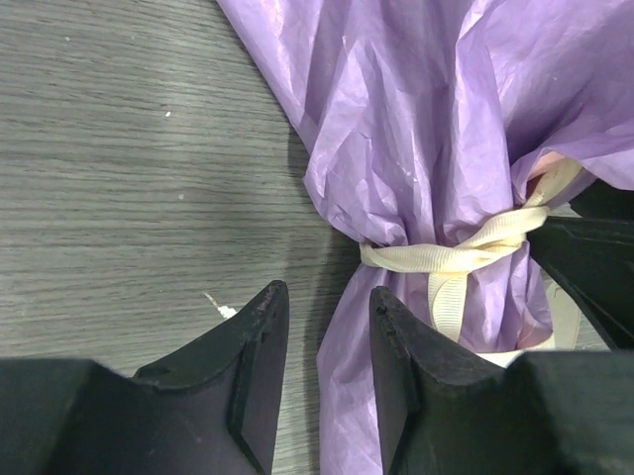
I want to know how far point (41, 285) is from the camera. Give it in centimeters. Format: JSON Answer: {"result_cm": 15.3}
Let me know the depth of point (17, 347). Give it in centimeters. Format: JSON Answer: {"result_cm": 15.4}
How far are point (447, 342) and point (28, 305) from each other, in centimeters? Format: JSON Answer: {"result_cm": 14.4}
Checking: how far is point (447, 342) from my camera right now, in centimeters? Format: JSON Answer: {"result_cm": 8.9}
Judge whether point (192, 369) lies more than 10 centimetres away from the camera. Format: JSON Answer: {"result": false}
